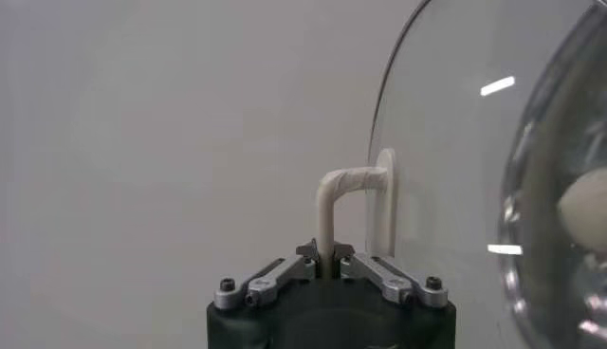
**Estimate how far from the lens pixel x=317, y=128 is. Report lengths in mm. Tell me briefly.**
Estimated at 531 mm.

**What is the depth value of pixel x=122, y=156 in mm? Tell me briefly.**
Somewhere near 551 mm.

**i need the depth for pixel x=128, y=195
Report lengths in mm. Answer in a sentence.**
It's about 549 mm away.

